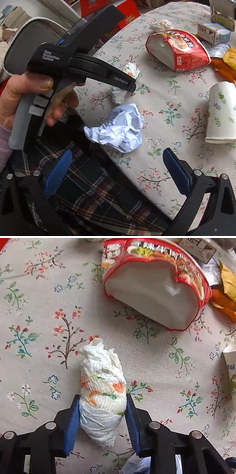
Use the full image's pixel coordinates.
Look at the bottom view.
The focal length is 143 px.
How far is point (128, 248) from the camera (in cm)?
9.5
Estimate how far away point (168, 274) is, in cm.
8.5
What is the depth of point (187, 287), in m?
0.084
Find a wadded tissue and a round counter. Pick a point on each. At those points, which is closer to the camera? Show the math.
Wadded tissue: pixel (103, 393), depth ≈ 9.2 cm
Round counter: pixel (18, 326), depth ≈ 12.8 cm
Compare the depths: 9.2 < 12.8
Answer: wadded tissue
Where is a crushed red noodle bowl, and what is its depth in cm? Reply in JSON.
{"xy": [154, 287], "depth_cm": 9.4}
